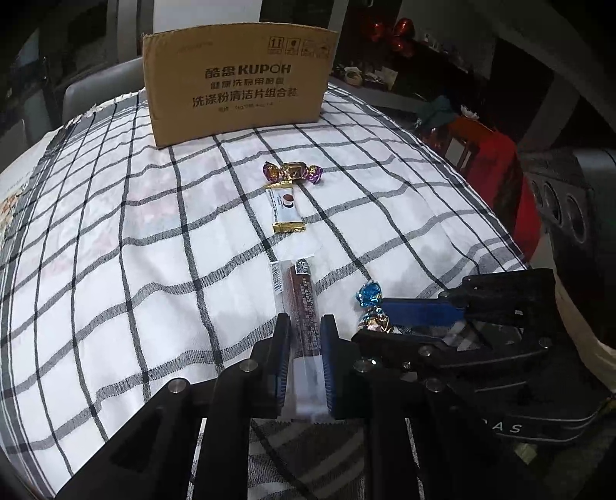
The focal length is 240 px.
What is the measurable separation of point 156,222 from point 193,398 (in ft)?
0.526

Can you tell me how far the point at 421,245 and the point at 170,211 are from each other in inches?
9.04

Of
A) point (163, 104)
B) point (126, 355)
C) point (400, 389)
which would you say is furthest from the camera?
point (163, 104)

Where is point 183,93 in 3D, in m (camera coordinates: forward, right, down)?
(0.184, -0.133, -0.184)

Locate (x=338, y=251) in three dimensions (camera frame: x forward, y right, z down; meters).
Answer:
(0.183, 0.026, -0.008)

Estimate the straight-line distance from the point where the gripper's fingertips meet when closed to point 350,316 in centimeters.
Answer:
3.9

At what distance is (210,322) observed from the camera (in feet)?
0.450

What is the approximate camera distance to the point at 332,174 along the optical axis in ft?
0.787

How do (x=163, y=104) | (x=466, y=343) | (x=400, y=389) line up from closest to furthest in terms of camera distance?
(x=400, y=389) < (x=466, y=343) < (x=163, y=104)

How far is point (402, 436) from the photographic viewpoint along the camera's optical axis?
4.6 cm

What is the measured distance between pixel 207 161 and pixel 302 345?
212 mm

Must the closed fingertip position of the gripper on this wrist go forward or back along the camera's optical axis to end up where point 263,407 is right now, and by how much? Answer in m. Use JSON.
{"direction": "back", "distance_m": 0.064}

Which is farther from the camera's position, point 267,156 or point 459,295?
point 267,156

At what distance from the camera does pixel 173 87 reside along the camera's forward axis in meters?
0.171

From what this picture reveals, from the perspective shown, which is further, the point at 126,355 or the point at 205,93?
the point at 205,93

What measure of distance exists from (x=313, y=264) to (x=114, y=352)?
0.517 ft

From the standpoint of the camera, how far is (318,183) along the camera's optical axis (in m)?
0.226

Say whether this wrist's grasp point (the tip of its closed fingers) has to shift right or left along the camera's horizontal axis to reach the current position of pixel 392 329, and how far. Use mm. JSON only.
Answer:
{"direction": "right", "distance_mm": 57}

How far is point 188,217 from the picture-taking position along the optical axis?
178mm

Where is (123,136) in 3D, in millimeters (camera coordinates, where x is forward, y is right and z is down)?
(245, -279, -192)

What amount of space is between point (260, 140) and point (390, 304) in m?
0.237

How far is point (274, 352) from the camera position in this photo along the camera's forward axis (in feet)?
0.288

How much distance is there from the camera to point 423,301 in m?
0.133

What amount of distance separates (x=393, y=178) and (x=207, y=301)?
9.41 inches

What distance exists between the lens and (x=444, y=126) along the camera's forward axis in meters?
0.447

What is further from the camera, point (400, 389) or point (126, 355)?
point (126, 355)

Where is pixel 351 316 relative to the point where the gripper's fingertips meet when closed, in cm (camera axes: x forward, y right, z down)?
(2.4, 3.1, 0.2)
